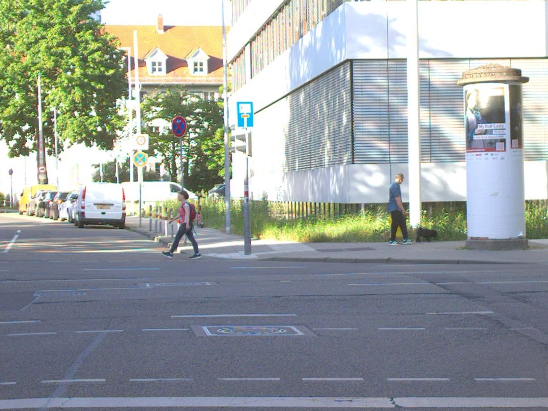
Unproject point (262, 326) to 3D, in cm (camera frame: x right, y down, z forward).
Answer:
(-13, 132, 1726)

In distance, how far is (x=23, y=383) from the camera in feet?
42.2

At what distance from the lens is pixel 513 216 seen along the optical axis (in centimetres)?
3604

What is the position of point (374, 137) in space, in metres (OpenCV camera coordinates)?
(3.00, -2.03, 47.06)

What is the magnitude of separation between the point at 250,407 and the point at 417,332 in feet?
18.8

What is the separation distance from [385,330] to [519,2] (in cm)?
3197

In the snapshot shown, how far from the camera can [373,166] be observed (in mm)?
46939

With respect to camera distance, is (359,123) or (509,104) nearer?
(509,104)

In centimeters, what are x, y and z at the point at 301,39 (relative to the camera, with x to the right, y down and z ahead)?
(110, -671, 6432)

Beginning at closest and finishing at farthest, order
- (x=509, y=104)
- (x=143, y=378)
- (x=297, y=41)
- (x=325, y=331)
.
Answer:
(x=143, y=378), (x=325, y=331), (x=509, y=104), (x=297, y=41)

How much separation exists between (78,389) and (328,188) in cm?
4329

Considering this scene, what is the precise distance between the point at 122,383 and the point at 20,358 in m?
2.23

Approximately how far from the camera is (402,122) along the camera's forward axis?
155 ft

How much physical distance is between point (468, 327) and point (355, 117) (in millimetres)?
32205

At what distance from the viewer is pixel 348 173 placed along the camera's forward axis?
50.3 metres

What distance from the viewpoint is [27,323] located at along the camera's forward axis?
1830cm

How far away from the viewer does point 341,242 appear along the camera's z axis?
40.3 metres

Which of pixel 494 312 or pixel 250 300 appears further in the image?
pixel 250 300

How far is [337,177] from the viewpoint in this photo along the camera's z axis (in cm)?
5283

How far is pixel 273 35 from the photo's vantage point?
252ft

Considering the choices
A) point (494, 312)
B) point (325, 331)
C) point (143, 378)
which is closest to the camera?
point (143, 378)

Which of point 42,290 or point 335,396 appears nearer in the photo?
point 335,396

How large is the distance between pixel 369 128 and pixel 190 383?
34769mm
